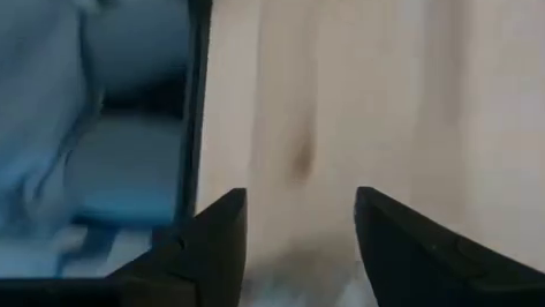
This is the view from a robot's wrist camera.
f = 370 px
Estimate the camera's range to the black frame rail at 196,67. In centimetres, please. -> 30.3
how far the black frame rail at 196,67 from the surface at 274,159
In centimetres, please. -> 10.3
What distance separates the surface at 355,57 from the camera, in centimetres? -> 25.1
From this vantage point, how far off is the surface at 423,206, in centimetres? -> 23.1
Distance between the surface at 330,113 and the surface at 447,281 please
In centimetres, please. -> 20.1
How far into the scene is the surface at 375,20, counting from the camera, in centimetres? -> 24.7
